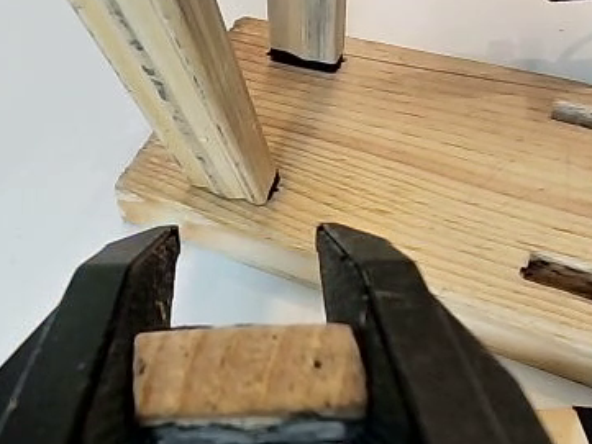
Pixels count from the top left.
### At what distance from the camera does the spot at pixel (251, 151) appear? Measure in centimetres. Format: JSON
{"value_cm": 17.6}

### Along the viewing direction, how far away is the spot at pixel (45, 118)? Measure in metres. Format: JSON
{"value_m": 0.246}

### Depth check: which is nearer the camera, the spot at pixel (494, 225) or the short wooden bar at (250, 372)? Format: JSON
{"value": "short wooden bar at (250, 372)"}

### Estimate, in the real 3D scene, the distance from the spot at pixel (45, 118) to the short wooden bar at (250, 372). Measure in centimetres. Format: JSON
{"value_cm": 23.2}

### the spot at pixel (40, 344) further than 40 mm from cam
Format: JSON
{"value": true}

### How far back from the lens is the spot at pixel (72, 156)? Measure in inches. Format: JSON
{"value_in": 9.2}

